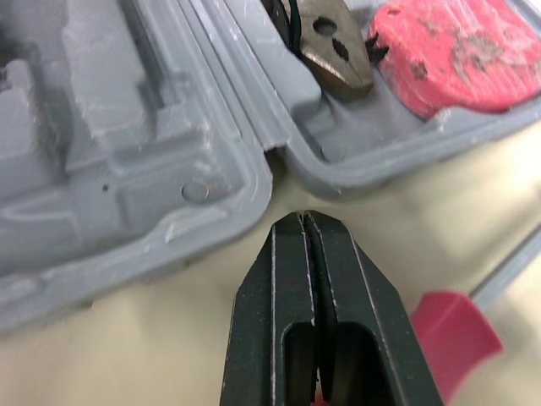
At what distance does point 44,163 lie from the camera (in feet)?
0.282

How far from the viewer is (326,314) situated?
0.060 meters

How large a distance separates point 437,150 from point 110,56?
0.344 ft

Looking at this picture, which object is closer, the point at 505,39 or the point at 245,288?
the point at 245,288

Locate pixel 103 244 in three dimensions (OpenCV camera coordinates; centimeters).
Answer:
(-4.3, 1.1, 8.4)

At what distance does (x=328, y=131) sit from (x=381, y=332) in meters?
0.069

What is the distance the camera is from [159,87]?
0.104 meters

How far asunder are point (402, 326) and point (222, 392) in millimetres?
32

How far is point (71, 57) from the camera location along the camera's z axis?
0.099m

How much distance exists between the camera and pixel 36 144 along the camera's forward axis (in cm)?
8.6

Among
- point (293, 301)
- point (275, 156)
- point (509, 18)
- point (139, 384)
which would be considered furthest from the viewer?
point (509, 18)

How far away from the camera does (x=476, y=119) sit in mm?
109

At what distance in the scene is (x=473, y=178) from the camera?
11.6cm

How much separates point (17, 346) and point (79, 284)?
26 millimetres

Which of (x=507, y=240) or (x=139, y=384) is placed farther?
(x=507, y=240)

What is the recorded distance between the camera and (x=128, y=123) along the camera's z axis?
0.093 metres

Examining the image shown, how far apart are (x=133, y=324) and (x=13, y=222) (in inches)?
1.56

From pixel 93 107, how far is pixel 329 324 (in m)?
0.085

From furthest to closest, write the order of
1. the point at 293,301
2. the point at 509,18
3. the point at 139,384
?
the point at 509,18
the point at 139,384
the point at 293,301

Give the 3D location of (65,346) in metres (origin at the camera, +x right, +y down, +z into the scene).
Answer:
(-0.051, 0.035, 0.081)

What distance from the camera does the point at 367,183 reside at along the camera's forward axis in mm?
94

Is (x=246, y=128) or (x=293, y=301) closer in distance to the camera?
(x=293, y=301)

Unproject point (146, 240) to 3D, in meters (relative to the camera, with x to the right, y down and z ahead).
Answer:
(-0.029, 0.009, 0.077)
